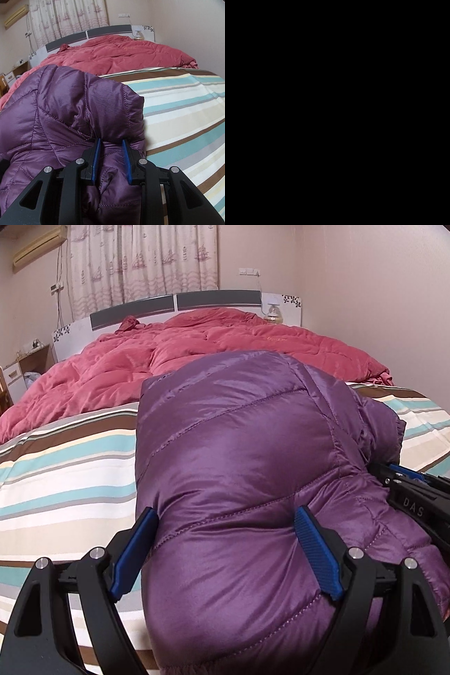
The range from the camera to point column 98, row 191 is 0.077m.
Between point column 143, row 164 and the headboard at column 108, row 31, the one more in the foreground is point column 143, row 164.
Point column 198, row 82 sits 0.256m from the camera.
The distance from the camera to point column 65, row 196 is 0.041m.
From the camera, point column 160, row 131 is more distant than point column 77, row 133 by 0.050m.
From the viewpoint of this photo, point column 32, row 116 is 0.112m away.
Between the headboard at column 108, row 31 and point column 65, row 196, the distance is 2.307m.
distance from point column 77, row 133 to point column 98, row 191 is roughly 0.064m
